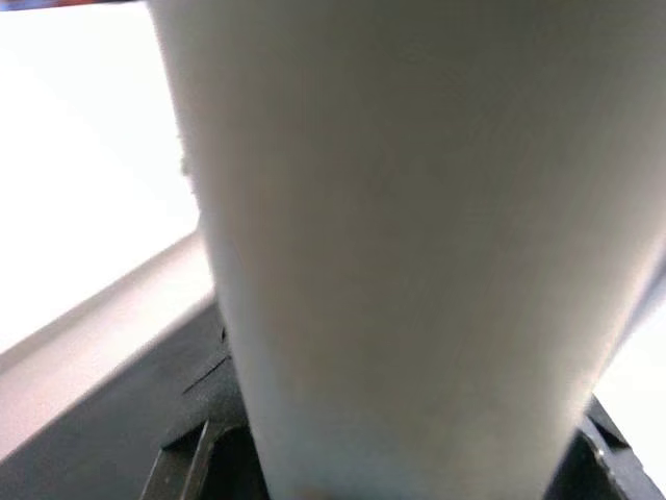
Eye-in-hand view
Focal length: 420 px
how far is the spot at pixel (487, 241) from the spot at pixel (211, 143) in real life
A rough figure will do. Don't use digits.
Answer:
Twenty-eight millimetres.
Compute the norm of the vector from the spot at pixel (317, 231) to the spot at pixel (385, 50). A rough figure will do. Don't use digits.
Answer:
Seventeen millimetres.
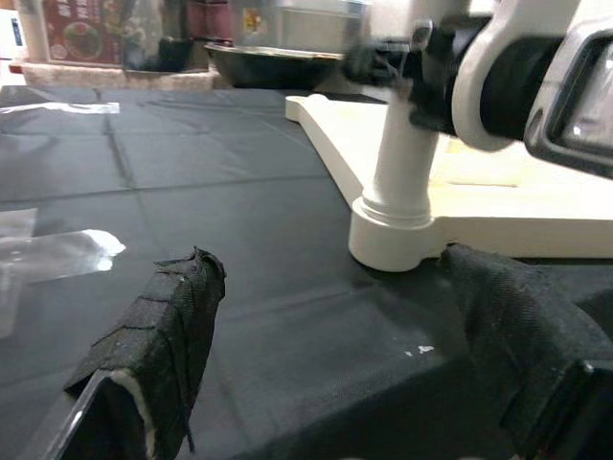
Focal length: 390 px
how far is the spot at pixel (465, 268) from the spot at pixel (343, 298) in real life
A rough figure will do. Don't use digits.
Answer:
One hundred fifty-four millimetres.
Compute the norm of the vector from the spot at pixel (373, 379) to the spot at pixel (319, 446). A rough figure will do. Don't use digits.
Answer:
Forty-one millimetres.
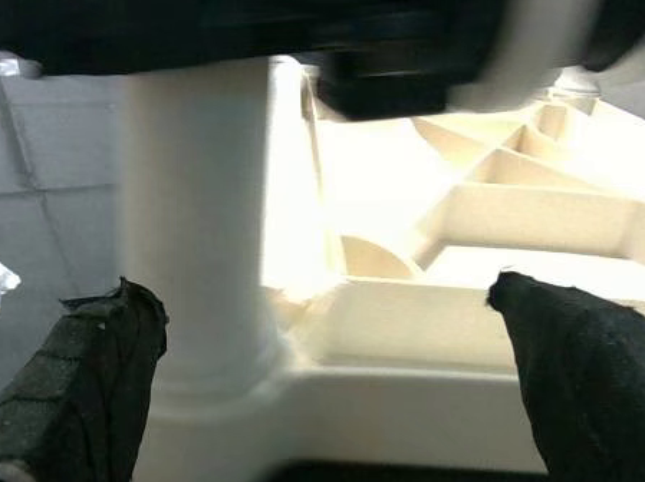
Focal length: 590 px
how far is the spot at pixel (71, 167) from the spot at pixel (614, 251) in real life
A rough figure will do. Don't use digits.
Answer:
Three hundred thirty millimetres.
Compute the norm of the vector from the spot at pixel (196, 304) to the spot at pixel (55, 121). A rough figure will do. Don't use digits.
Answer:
Three hundred eighty-two millimetres.
